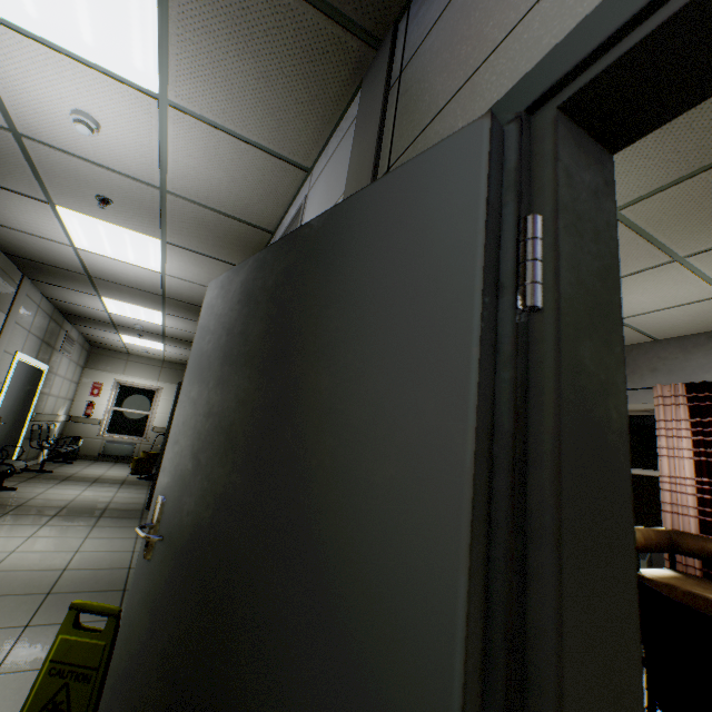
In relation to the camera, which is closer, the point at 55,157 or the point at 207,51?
the point at 207,51

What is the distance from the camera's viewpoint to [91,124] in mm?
2418

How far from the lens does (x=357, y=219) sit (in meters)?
0.95

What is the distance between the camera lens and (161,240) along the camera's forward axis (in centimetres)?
398

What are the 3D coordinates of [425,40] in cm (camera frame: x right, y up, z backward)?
(26, 120, -135)

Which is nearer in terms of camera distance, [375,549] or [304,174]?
[375,549]

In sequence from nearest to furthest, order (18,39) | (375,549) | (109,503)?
(375,549)
(18,39)
(109,503)

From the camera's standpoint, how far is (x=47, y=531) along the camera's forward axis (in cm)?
404

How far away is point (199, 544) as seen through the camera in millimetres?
1097

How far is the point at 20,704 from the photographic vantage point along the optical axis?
1676 millimetres

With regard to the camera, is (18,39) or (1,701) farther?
(18,39)

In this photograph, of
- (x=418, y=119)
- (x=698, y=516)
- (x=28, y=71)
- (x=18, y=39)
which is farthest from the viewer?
(x=698, y=516)

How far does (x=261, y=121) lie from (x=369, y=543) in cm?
254

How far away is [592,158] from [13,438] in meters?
9.56

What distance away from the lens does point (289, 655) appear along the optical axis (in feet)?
2.32

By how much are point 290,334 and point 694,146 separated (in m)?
2.62

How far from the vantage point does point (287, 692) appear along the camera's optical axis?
69 cm

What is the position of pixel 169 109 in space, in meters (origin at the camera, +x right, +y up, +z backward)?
(-1.19, 1.58, -2.28)

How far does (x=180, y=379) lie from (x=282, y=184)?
423 inches

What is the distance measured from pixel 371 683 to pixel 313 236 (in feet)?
3.46

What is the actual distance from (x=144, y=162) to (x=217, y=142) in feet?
2.46

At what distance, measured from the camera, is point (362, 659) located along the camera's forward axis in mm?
591

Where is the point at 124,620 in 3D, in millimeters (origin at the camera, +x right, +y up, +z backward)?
(-891, -1015, -1367)
